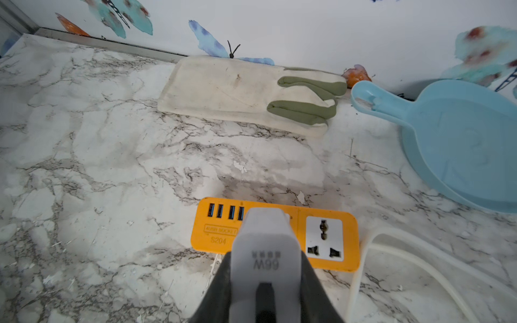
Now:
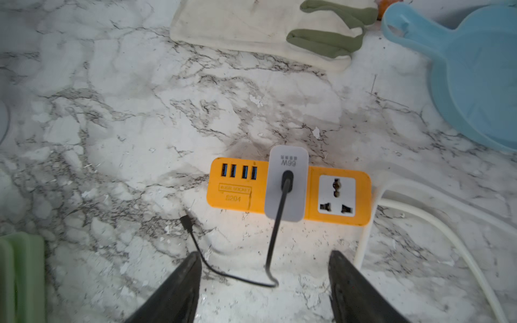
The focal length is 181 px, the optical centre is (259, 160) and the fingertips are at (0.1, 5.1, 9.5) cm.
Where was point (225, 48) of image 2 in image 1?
[210, 117]
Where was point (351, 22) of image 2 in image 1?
[324, 95]
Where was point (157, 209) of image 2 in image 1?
[130, 294]
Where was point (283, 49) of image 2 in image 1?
[264, 118]
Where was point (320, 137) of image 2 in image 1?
[305, 202]
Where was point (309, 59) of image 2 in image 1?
[289, 126]
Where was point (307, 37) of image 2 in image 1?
[285, 107]
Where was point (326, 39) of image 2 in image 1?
[303, 109]
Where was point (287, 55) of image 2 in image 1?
[268, 124]
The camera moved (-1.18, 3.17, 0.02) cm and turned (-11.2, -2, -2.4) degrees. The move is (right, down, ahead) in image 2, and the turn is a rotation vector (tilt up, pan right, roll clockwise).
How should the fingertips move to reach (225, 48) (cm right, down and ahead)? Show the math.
Match in image 1: (210, 117)
Lens distortion: small, but non-square pixels can throw off triangulation
Estimated depth ≈ 23.6 cm
Right of the camera ≈ -4.4 cm
Down from the camera ≈ -13.7 cm
Offset = (right, down, depth) − fingertips = (-4.4, -13.7, 23.6) − (0.1, 5.1, 9.5) = (-4.5, -18.8, 14.1) cm
Between the fingers? no
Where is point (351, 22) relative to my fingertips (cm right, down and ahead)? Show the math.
Match in image 1: (324, 95)
Lens distortion: small, but non-square pixels can throw off triangulation
Estimated depth ≈ 20.9 cm
Right of the camera ≈ 10.7 cm
Down from the camera ≈ -14.9 cm
Offset = (right, down, depth) − fingertips = (10.7, -14.9, 20.9) − (0.1, 5.1, 9.5) = (10.6, -20.0, 11.4) cm
Between the fingers? no
